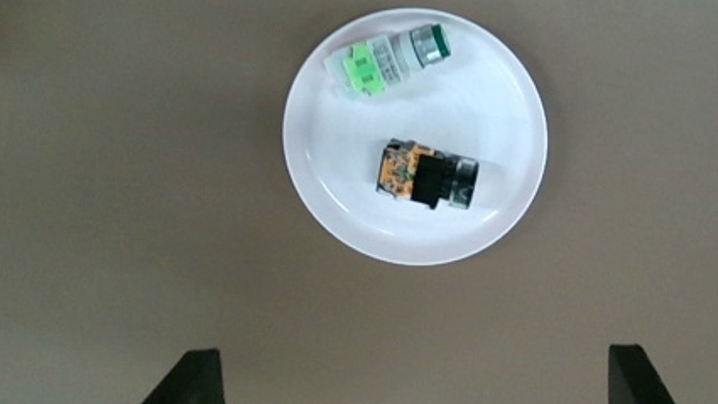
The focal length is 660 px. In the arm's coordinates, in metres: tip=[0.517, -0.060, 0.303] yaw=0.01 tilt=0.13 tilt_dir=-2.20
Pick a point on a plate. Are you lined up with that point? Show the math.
Plate: at (472, 105)
Where the gripper would land: (472, 109)
Offset right in the image ≈ -0.001 m
Offset up in the image ≈ 0.003 m
Image right, in the arm's axes = (cos(yaw), sin(yaw)) = (cos(0.01), sin(0.01)) = (1.000, 0.010)
Image up, in the arm's axes = (-sin(yaw), cos(yaw)) = (-0.010, 1.000)
Move = offset right × image right + offset up × image up = -0.001 × (1.000, 0.010) + 0.003 × (-0.010, 1.000) = (-0.001, 0.003) m
Goal = tip + move = (0.517, -0.060) + (-0.001, 0.003) = (0.516, -0.057) m
Length of the move = √((-0.001)² + 0.003²) = 0.003 m
Lined up (within 0.02 m)? 0.003 < 0.02, so yes
